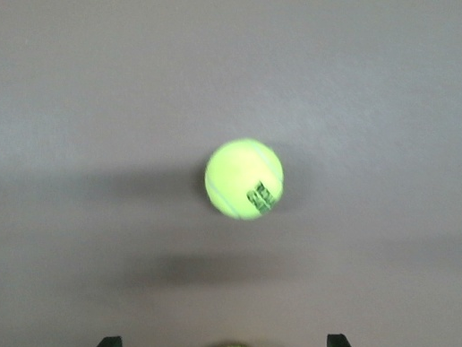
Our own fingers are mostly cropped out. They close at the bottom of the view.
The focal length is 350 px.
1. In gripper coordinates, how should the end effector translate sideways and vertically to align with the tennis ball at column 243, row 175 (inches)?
0.3 inches right; 3.1 inches up.
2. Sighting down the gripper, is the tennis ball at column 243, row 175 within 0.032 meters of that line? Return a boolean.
False
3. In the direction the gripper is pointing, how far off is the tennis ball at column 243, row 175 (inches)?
5.1 inches.
